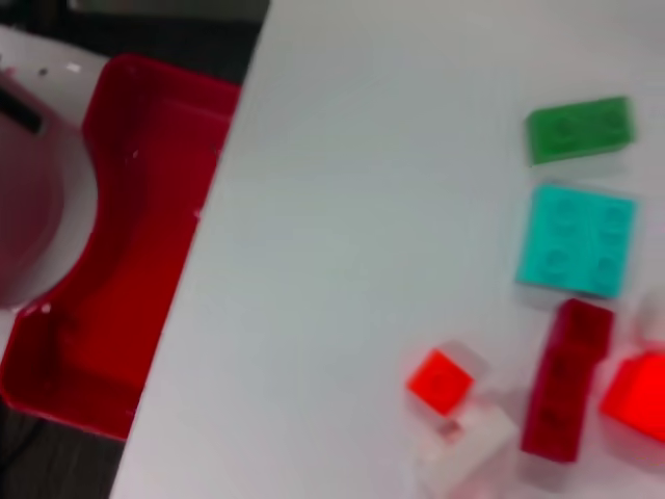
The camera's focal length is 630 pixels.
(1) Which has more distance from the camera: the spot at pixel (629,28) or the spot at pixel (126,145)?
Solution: The spot at pixel (126,145)
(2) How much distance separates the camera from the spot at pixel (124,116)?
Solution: 68.4 cm
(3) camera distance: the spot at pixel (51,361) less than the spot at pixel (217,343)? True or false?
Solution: False
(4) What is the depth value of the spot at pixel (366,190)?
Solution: 21.0 cm
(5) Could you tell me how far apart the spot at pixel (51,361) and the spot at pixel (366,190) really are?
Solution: 59.2 cm
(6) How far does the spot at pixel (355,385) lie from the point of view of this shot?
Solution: 20.4 cm
